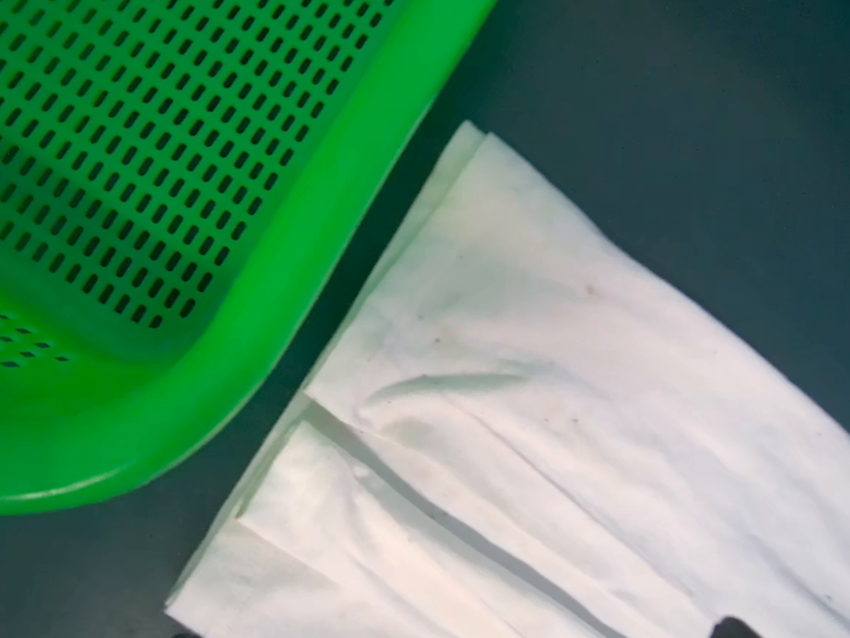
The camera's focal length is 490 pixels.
How far are the gripper fingertips from the bright green perforated basket at pixel <284, 277>?
A) 37.5cm
B) 8.0cm
C) 17.4cm

B)

